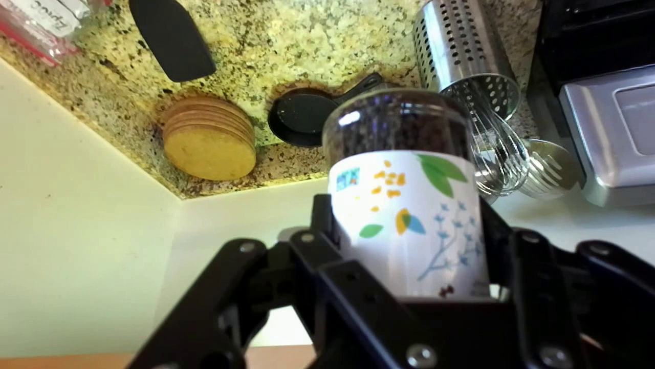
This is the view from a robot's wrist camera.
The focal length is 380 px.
What depth does the camera see the flat black spatula at pixel [174, 41] at? A rough figure will do. Answer in a sentence. -> The flat black spatula at pixel [174, 41] sits 0.62 metres from the camera.
Find which of the point at [593, 260] and the point at [627, 76] lies farther from the camera. Answer in a sentence. -> In terms of distance to the camera, between the point at [593, 260] and the point at [627, 76] the larger belongs to the point at [627, 76].
distance the point at [627, 76] and the flat black spatula at pixel [174, 41]
A rough figure will do. Answer in a sentence. -> Measured point to point, the point at [627, 76] and the flat black spatula at pixel [174, 41] are 0.68 metres apart.
How far does the point at [448, 171] lie from the point of view of this shot? A rough figure will do. Answer in a sentence. -> The estimated depth of the point at [448, 171] from the camera is 0.13 metres.
